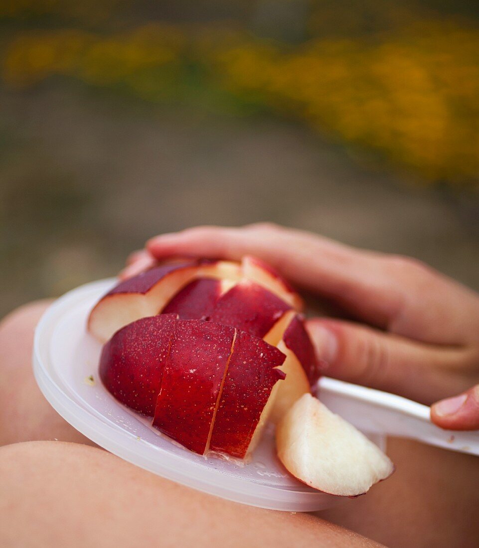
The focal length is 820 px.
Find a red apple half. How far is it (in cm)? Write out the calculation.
Pixel: (193, 382)
Edges: (181, 444), (207, 322)
Size in pixels = sqrt((207 - 181)^2 + (444 - 322)^2) = 125 px
Real size: about 4.0 cm
Distance from the camera = focal length * real size / size in pixels = 820 * 4.0 / 125 = 26.2 cm
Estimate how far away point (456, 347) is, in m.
0.387
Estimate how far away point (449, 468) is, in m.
0.331
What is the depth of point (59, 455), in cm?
25.8
